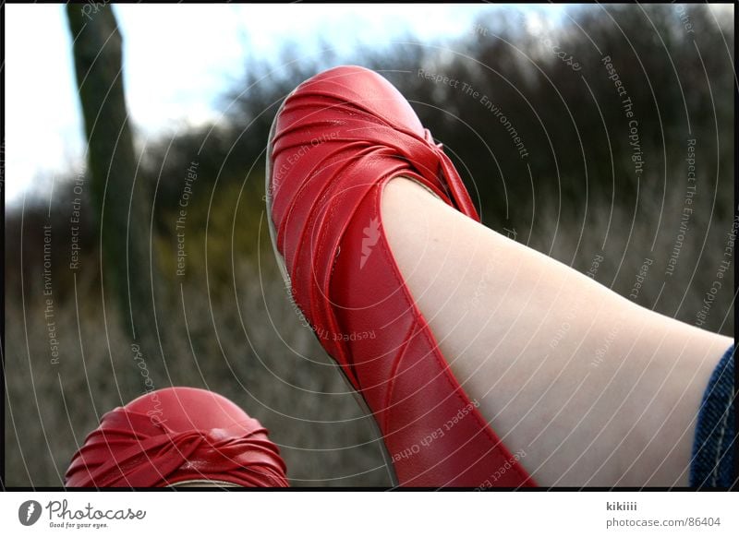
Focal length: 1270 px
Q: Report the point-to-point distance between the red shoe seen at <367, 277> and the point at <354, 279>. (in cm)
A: My estimate is 0.7 cm.
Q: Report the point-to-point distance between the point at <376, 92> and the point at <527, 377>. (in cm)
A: My estimate is 15.8 cm.
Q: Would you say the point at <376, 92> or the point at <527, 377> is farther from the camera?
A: the point at <376, 92>
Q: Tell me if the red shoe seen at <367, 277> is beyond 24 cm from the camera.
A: Yes.
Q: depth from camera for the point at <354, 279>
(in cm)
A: It's roughly 53.1 cm from the lens.
